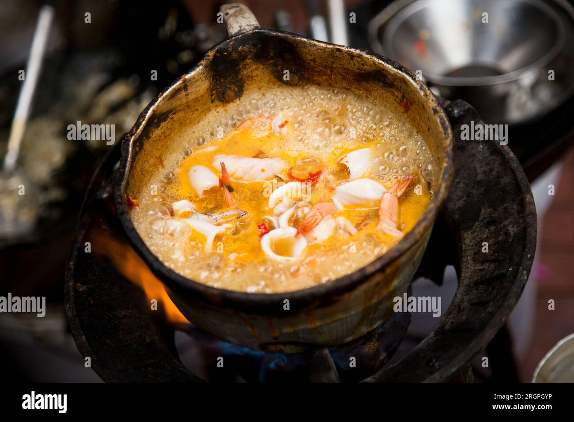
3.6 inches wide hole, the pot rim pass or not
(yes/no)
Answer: No
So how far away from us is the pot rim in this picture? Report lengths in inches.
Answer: About 15.8 inches
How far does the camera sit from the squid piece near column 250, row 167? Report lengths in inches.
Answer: About 19.2 inches
